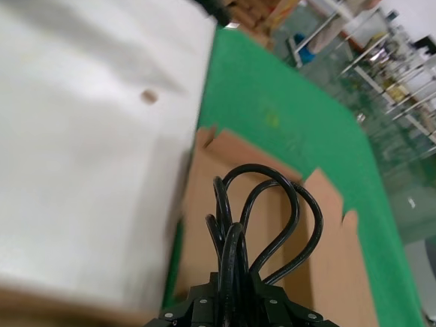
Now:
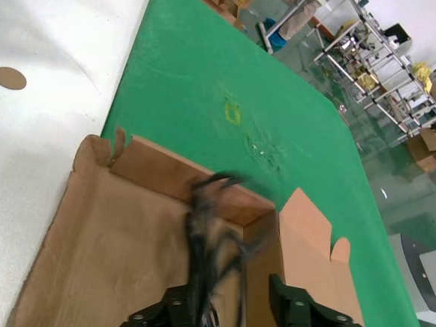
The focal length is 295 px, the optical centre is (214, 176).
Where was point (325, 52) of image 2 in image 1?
[353, 64]
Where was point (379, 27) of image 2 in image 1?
[408, 40]
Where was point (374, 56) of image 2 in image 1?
[404, 67]
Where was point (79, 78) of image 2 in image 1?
[180, 96]
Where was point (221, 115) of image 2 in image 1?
[264, 121]
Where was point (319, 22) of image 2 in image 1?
[348, 35]
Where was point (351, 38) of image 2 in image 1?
[381, 50]
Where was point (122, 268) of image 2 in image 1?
[214, 203]
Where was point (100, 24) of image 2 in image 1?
[187, 60]
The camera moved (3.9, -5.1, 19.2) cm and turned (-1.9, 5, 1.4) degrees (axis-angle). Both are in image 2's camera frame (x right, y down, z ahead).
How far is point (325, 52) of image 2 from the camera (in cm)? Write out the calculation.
Match in image 1: (353, 64)
Lens distortion: small
Corrected for the turn = (353, 64) rotated by (1.9, -5, -1.4) degrees = (322, 54)
Shift in x = 322 - 325 = -3 px, too small to triangulate
Estimated depth ~ 410.5 cm
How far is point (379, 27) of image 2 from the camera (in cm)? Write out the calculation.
Match in image 1: (408, 40)
Lens distortion: small
Corrected for the turn = (408, 40) rotated by (1.9, -5, -1.4) degrees = (372, 31)
Shift in x = 372 - 379 = -7 px, too small to triangulate
Estimated depth ~ 386.5 cm
